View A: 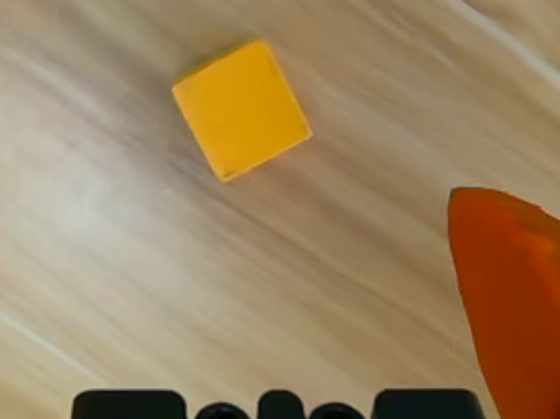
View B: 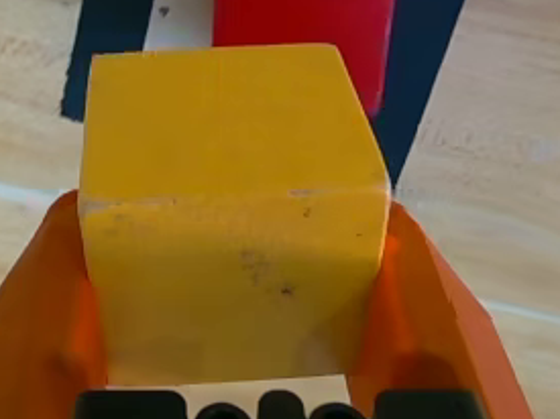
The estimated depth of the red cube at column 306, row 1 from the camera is 177 millimetres.
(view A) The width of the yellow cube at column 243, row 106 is 39 millimetres.
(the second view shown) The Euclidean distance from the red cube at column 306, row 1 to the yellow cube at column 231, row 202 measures 79 millimetres.
